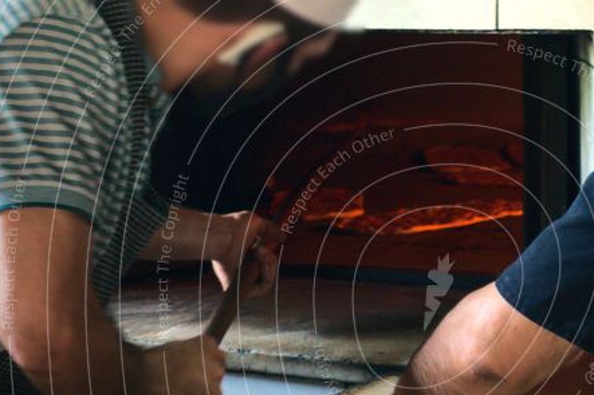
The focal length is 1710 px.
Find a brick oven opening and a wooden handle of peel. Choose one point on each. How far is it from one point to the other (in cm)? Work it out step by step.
Brick oven opening: at (398, 155), depth ≈ 271.8 cm
Wooden handle of peel: at (233, 299), depth ≈ 222.2 cm
Offset across the image ≈ 31.2 cm
Depth offset = 271.8 - 222.2 = 49.6 cm
Distance = √(offset across the image² + depth offset²) = √(31.2² + 49.6²) = 58.6 cm
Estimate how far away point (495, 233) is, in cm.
272.0
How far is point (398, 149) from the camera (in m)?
2.702
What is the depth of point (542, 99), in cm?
258.2
